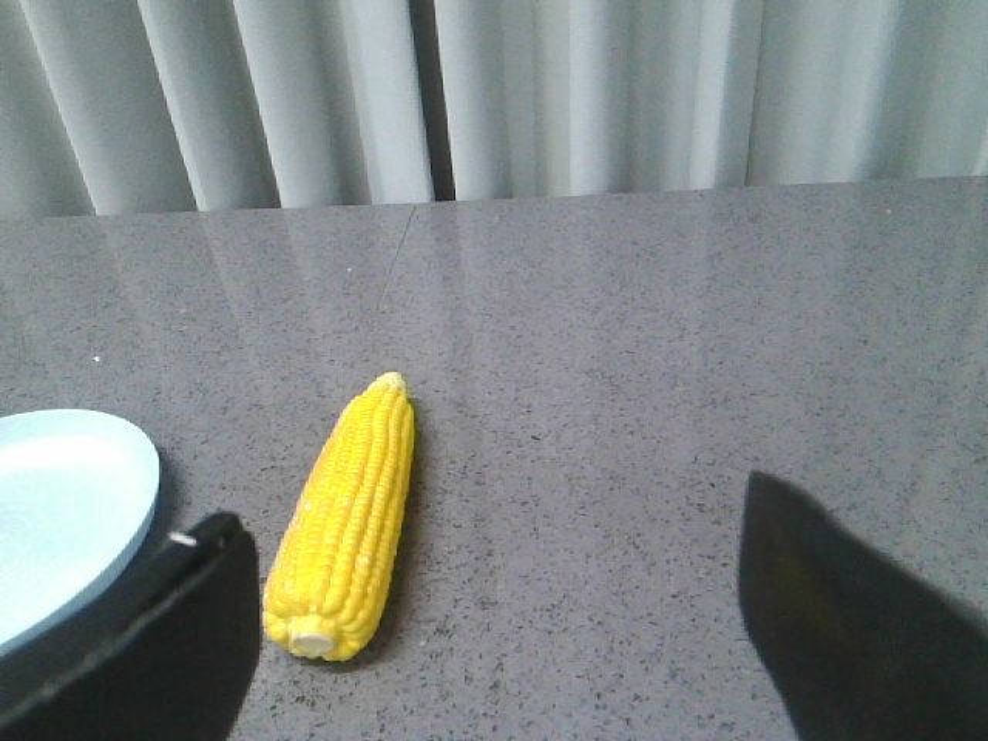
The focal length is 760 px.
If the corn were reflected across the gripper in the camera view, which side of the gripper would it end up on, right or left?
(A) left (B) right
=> B
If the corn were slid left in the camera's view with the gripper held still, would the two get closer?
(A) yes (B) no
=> B
